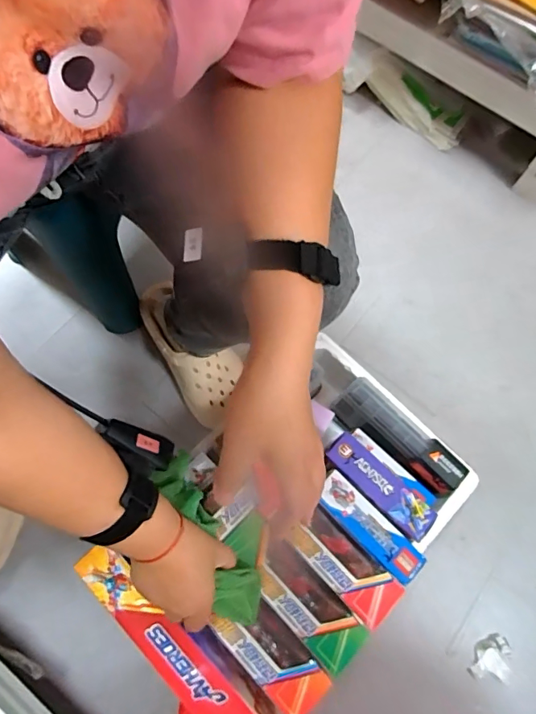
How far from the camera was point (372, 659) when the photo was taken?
0.69m

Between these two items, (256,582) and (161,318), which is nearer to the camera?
(256,582)

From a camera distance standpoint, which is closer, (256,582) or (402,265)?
(256,582)

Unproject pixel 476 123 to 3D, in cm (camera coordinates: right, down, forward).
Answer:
(45.7, -51.2, 98.6)

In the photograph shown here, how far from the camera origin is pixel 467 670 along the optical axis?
2.152ft

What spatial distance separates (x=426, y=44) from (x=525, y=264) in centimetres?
45.3

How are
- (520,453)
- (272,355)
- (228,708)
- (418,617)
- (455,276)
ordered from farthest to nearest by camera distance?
(455,276) → (520,453) → (418,617) → (228,708) → (272,355)

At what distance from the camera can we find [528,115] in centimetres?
79.7

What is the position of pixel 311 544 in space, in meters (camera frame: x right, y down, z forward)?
(0.048, 0.209, 0.500)

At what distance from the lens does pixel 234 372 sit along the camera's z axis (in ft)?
2.45

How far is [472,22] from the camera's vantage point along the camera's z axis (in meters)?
0.73

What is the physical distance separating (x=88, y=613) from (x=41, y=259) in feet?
1.94

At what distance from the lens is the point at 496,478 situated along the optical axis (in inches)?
29.69

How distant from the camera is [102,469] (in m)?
0.34

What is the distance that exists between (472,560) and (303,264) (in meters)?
0.64

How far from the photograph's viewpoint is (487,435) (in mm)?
778

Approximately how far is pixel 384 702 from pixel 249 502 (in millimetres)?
421

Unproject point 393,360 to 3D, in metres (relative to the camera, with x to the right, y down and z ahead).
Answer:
(0.229, 0.007, 0.817)

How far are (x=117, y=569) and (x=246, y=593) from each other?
138 mm

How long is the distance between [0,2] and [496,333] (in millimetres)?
867

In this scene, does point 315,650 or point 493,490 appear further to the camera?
point 493,490

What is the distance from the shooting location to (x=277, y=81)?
290 mm

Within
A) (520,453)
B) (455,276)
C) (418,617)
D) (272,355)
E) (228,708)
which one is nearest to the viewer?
(272,355)
